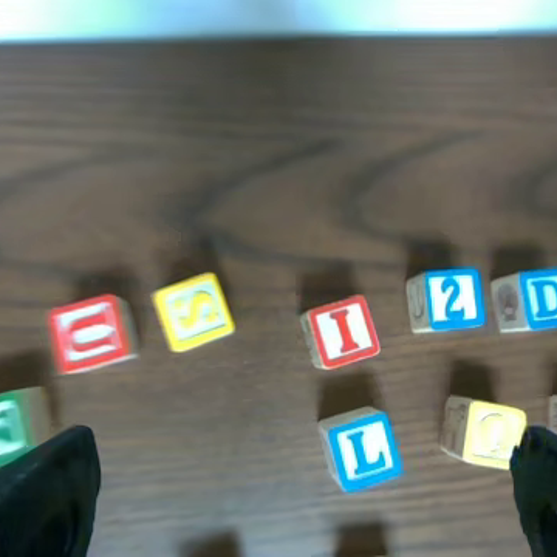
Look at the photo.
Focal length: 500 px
**Sideways, where's the yellow cube at column 191, row 302 compared to the fingertips (cm)? Format: JSON Count right as positive.**
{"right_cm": -5.1}

**In the approach direction, what's the distance between the fingertips and the yellow block at column 495, row 420 (cm)? Format: JSON**
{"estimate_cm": 12.1}

**How far off are the gripper fingertips from the red-lettered cube at column 90, row 324 (cm)? Format: JSON**
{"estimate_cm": 16.3}

**Determine the axial distance between the fingertips and the yellow cube at column 191, row 302. (Unit: cm) Format: JSON**
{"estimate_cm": 13.5}

**How far do the fingertips need to slide left or right to match up with the yellow block at column 495, row 420 (cm)? Format: JSON Positive means right.**
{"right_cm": 9.6}

